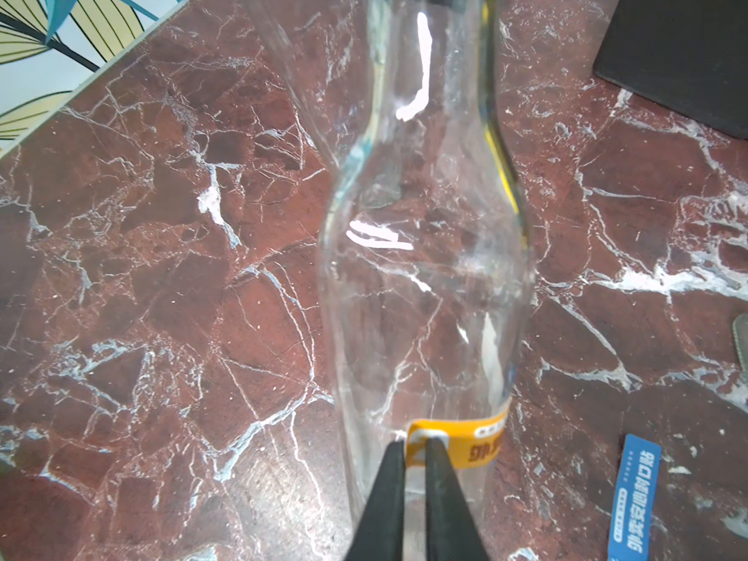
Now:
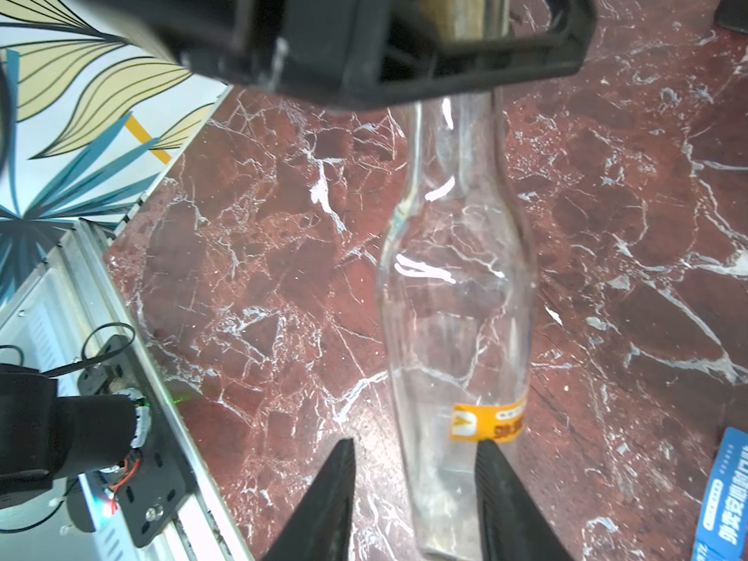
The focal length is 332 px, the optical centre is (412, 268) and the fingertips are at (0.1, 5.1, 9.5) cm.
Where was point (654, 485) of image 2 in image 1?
[569, 503]
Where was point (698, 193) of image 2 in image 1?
[589, 216]
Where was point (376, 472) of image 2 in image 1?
[269, 540]
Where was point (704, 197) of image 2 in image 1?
[594, 220]
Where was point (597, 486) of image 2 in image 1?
[517, 514]
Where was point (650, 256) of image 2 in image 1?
[553, 272]
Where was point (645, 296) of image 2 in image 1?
[551, 312]
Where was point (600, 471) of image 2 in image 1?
[519, 496]
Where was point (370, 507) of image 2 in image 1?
out of view
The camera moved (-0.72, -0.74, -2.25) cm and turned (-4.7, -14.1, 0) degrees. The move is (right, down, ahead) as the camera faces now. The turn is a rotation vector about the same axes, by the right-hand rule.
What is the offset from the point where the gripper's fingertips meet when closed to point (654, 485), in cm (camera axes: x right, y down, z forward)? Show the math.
In image 1: (569, 503)
Lens distortion: small
With the camera's turn undone = (569, 503) rotated by (4.7, 14.1, 0) degrees = (671, 498)
Parallax in x = 671 - 654 = 17 px
Pixels from centre = 671 - 412 = 259 px
Depth = (focal length · move right - pixels from centre · move ahead) / parallax = (332 · (-0.72) - 259 · (-2.25)) / 17 = (-239.04 - (-582.75)) / 17 = 343.71 / 17 = 20.2 cm
Right of the camera ≈ 14.8 cm
Down from the camera ≈ 12.3 cm
From the fingertips = (right, down, depth) - fingertips = (14.8, 12.3, 20.2) - (0.1, 5.1, 9.5) = (14.7, 7.2, 10.7) cm
Would the fingertips close on that exact spot? no
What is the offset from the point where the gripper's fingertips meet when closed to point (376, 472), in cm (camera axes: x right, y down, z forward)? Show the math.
In image 1: (269, 540)
Lens distortion: small, but non-square pixels can throw off triangulation
Depth ≈ 25.7 cm
Right of the camera ≈ -2.8 cm
Down from the camera ≈ 14.8 cm
From the fingertips = (right, down, depth) - fingertips = (-2.8, 14.8, 25.7) - (0.1, 5.1, 9.5) = (-2.9, 9.7, 16.2) cm
Would the fingertips close on that exact spot? no
